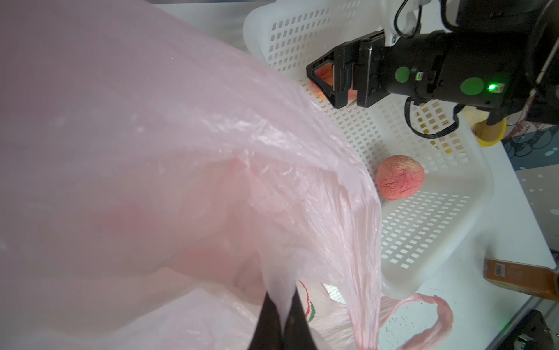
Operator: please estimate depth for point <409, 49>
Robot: 19.7 cm
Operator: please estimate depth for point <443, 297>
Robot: 35.7 cm
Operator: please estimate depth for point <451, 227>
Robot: 25.8 cm
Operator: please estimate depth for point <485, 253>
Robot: 40.7 cm
